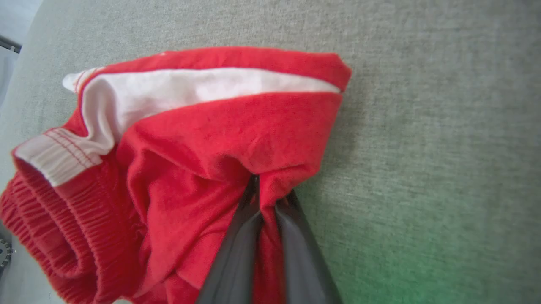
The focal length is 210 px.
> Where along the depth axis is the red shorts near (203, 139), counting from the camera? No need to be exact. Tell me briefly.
Its depth is about 3 inches.
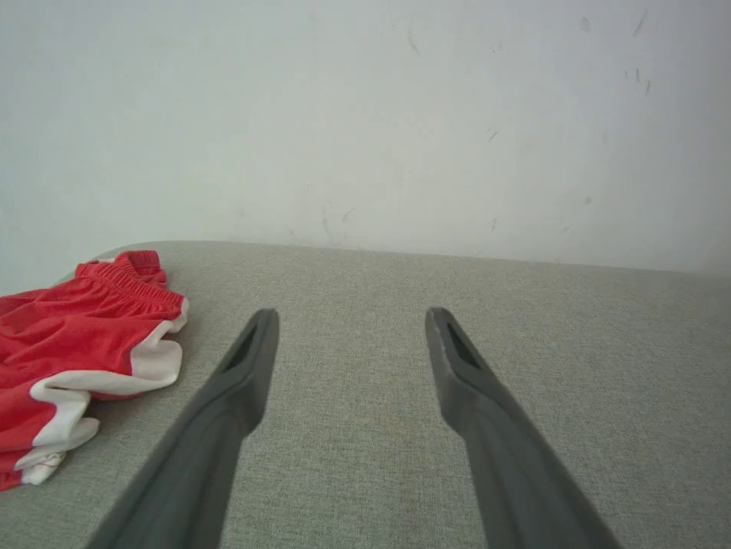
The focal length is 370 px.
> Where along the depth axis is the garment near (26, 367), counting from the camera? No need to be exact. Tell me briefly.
Its depth is about 10 inches.
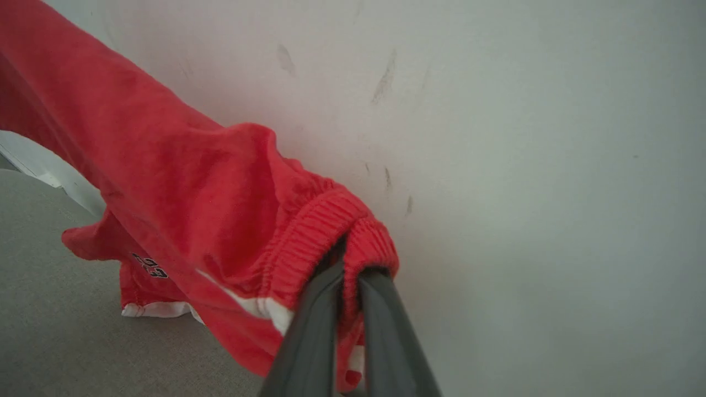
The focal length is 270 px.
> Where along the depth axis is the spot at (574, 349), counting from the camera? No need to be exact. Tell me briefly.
Its depth is about 6 inches.
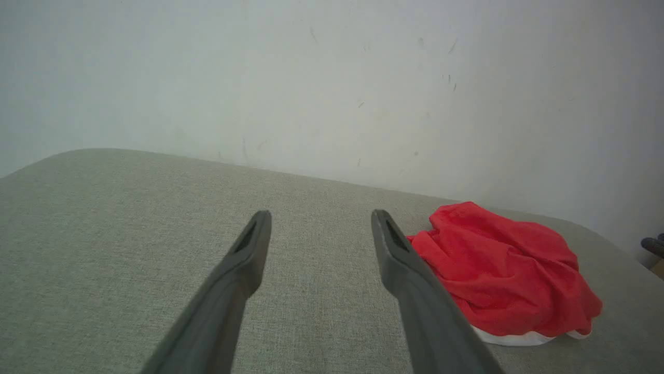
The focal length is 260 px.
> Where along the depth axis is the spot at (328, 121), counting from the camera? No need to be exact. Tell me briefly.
Its depth is about 22 inches.
